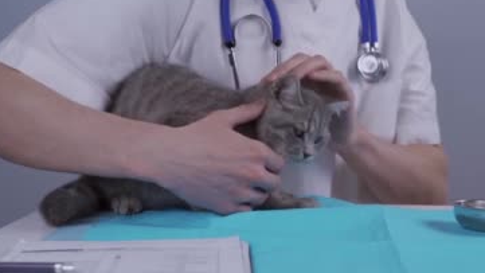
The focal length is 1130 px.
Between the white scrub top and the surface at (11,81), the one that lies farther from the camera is the white scrub top.
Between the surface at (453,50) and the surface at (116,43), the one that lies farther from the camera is the surface at (453,50).
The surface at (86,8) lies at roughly 134 cm from the camera.
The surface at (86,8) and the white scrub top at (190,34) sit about 17 cm from each other.
